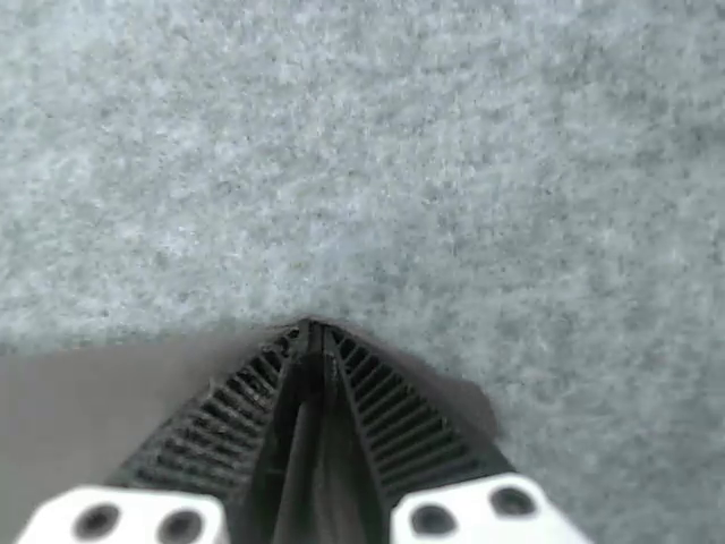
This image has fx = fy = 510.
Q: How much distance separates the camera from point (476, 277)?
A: around 117 millimeters
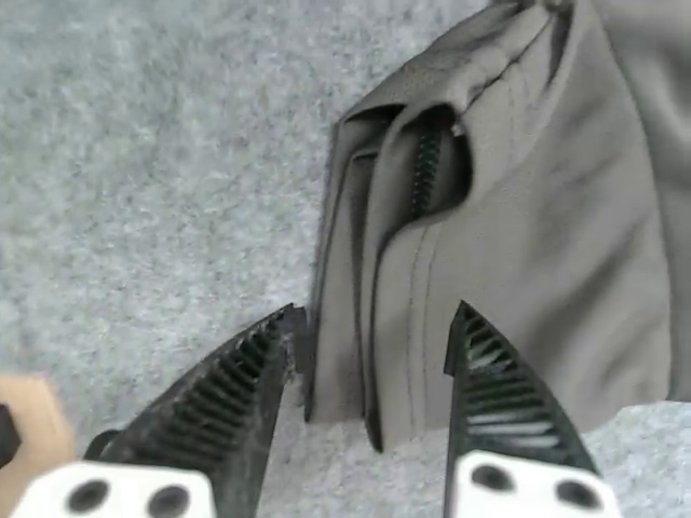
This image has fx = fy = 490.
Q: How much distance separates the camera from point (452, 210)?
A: around 133 millimeters
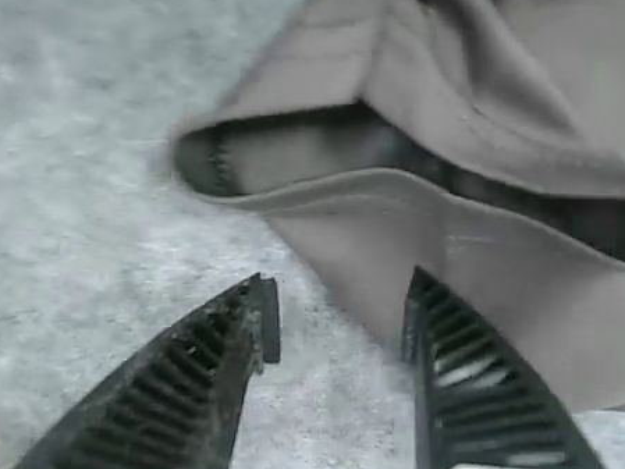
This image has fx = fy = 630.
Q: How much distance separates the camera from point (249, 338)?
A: around 119 millimeters
